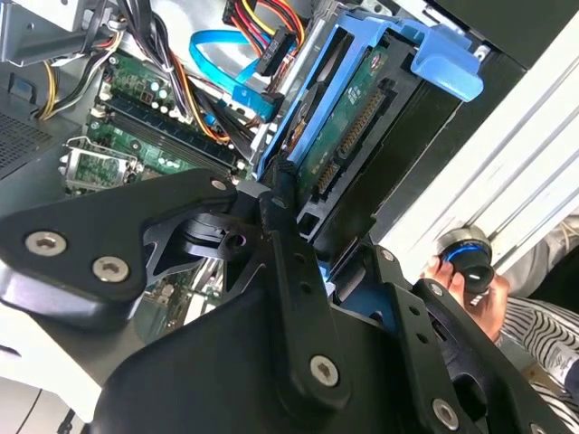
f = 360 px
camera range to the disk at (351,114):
119 mm
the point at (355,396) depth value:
68 mm
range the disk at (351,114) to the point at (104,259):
87 mm
